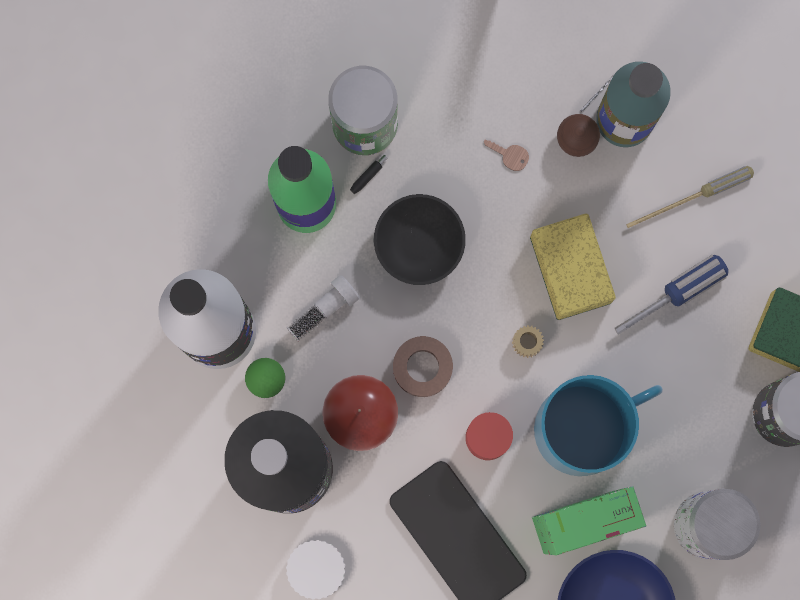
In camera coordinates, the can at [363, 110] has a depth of 2.0 meters.
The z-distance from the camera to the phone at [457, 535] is 2.1 meters.
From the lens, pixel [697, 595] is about 2.1 meters away.
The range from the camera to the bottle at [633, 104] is 2.0 meters.
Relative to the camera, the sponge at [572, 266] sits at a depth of 2.1 meters.
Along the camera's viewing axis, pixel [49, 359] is 2.1 meters out.
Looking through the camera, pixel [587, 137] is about 2.1 meters away.
